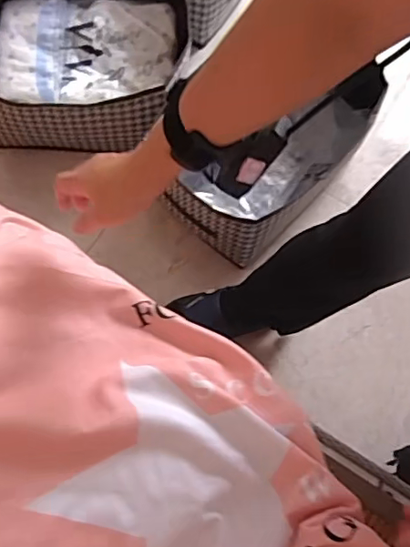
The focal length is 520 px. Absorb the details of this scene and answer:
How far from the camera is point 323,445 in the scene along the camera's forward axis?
571 millimetres

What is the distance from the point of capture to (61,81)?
1.173 metres

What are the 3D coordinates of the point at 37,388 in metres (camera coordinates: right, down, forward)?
(-0.164, 0.113, 0.488)

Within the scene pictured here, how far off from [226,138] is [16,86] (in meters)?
0.862

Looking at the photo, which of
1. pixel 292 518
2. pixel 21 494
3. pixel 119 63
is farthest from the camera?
pixel 119 63

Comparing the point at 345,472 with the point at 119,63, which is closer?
the point at 345,472

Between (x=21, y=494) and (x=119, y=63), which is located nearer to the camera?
(x=21, y=494)

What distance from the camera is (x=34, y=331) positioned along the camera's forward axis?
1.698 ft

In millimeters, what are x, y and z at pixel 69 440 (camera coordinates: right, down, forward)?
(-126, 157, 458)

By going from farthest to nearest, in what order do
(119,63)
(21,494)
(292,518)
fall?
(119,63) → (292,518) → (21,494)

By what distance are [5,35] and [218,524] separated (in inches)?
43.61

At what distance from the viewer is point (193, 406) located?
527 millimetres

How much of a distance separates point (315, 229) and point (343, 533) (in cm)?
46.4

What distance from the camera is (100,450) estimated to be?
0.472 m

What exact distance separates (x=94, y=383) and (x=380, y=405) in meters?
0.751

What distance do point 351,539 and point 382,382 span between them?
0.675 metres

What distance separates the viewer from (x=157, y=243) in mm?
1137

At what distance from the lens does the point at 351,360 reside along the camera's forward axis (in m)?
1.118

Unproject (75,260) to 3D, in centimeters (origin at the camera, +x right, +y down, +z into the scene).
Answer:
(-16.2, -1.3, 65.0)

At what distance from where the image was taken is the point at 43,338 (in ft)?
1.709

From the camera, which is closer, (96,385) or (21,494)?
(21,494)

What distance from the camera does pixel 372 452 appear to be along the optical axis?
103.3cm

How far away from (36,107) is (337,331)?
756 mm
